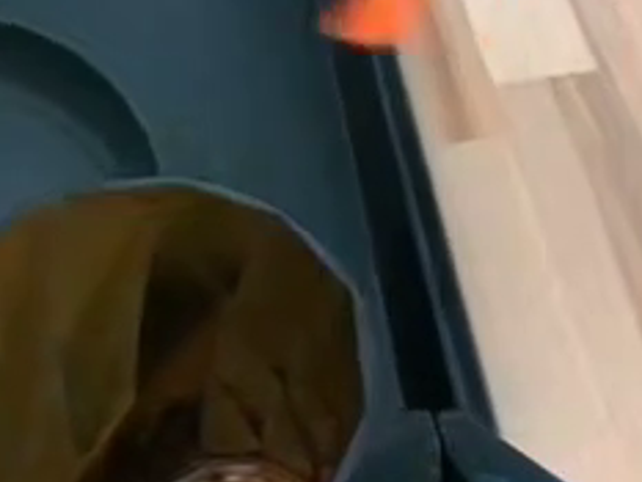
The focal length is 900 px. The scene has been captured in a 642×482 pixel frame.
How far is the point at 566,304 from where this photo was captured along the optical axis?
0.924ft

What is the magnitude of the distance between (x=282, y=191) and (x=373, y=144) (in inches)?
1.42

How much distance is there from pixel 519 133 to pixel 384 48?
0.195 ft

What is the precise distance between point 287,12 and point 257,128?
0.216 ft

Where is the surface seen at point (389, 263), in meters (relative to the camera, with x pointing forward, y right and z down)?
(0.287, 0.022, 0.007)

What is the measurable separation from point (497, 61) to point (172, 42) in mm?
132

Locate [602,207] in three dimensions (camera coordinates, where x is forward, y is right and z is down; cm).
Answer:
(30.4, 9.7, -1.1)

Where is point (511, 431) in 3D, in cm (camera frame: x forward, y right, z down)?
(25.7, 5.6, 5.6)

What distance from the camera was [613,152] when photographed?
31.7 centimetres

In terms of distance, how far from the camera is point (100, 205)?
0.564 ft

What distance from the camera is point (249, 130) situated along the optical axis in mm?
338

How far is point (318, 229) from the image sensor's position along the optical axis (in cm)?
30.7

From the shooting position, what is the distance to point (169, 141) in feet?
1.112

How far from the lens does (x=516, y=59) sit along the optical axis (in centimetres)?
35.0

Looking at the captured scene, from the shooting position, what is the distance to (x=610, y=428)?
0.255m

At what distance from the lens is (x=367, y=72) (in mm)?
333

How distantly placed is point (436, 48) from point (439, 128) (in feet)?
0.140
